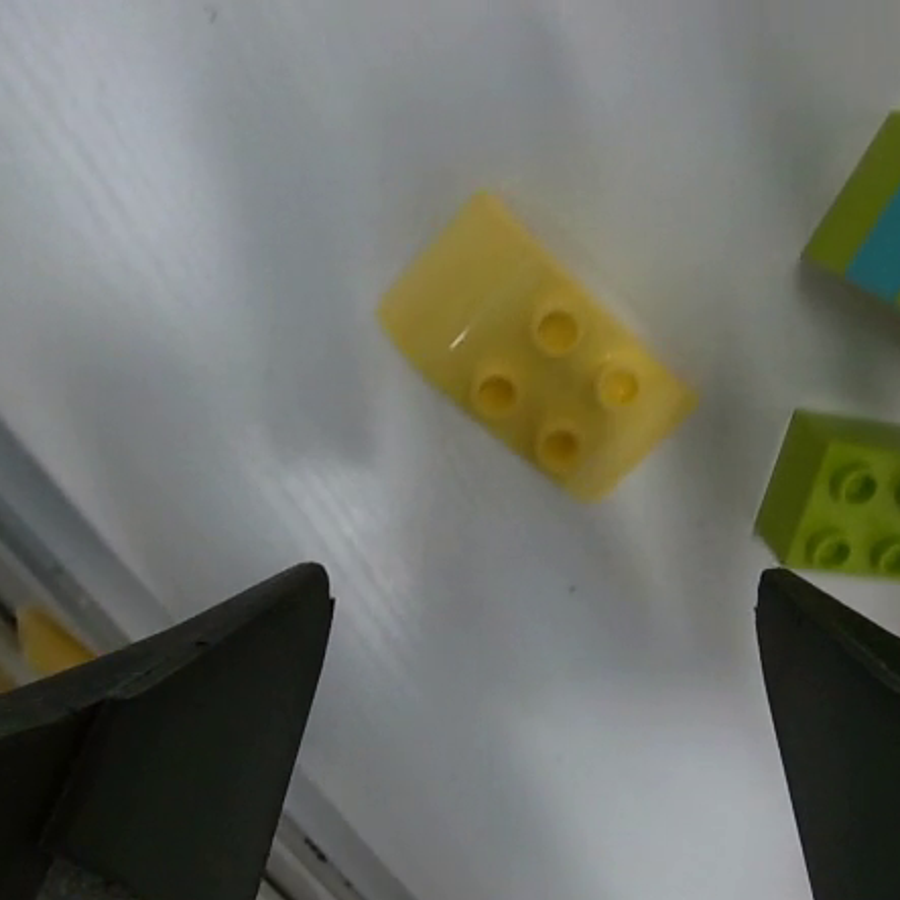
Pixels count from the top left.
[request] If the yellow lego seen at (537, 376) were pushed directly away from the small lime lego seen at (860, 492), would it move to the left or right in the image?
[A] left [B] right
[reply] A
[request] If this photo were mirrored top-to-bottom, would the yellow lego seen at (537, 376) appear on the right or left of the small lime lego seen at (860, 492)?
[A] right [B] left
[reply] B
